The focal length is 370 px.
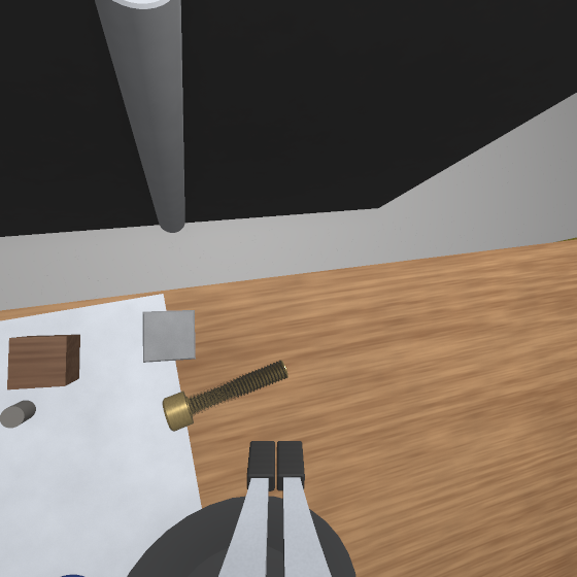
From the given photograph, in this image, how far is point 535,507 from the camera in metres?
0.452

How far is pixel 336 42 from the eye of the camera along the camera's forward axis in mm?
489

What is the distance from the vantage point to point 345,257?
4.700 feet

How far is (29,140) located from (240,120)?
35.6 centimetres

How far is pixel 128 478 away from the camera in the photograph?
334mm

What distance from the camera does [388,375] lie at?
0.414m

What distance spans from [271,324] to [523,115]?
80.2cm

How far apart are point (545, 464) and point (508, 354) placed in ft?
0.479

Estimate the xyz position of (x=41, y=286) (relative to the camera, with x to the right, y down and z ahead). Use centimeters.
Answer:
(-77.3, -0.5, 114.6)

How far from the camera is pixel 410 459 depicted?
0.412m

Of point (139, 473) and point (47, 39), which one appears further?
point (47, 39)

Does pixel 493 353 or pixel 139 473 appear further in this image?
pixel 493 353

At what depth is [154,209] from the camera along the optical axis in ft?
3.546

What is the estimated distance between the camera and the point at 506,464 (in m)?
0.446

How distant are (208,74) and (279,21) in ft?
0.425

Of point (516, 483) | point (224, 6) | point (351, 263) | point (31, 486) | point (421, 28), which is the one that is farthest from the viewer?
point (351, 263)

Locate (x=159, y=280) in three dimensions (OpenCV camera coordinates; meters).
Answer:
(-0.438, -0.026, 1.240)
